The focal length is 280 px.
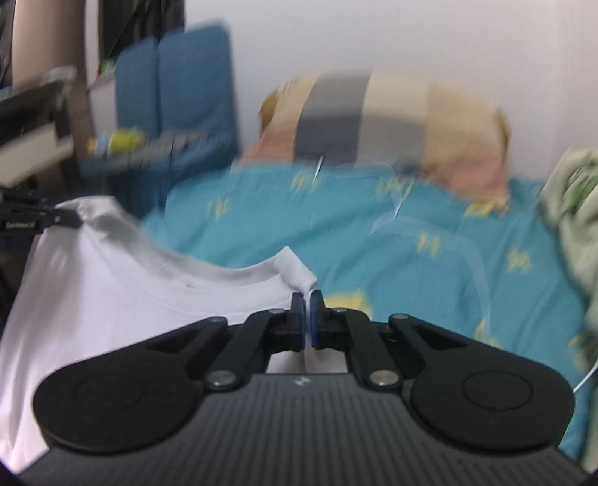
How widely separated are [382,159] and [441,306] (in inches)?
19.50

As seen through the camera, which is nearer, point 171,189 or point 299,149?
point 299,149

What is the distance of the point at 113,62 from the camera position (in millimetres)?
1226

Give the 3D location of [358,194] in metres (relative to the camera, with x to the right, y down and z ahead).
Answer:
(0.118, -0.086, 0.590)

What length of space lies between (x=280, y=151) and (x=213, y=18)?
0.838 metres

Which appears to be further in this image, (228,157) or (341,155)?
(228,157)

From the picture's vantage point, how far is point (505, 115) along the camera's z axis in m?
0.780

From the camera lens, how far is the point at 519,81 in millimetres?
693

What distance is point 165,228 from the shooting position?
1.694 ft

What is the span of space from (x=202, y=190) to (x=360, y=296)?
495 millimetres

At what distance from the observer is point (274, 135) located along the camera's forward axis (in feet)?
2.841

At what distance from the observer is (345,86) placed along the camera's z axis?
2.697 ft

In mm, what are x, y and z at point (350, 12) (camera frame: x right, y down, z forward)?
(175, -835, 798)

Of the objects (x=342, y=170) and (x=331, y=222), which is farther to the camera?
(x=342, y=170)

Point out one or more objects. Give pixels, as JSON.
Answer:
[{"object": "white cable", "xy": [430, 231]}, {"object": "green fleece blanket", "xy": [575, 209]}, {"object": "white T-shirt", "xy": [113, 281]}]

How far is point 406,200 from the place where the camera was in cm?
56.9

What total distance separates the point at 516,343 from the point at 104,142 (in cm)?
149.3

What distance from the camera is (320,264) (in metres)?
0.404
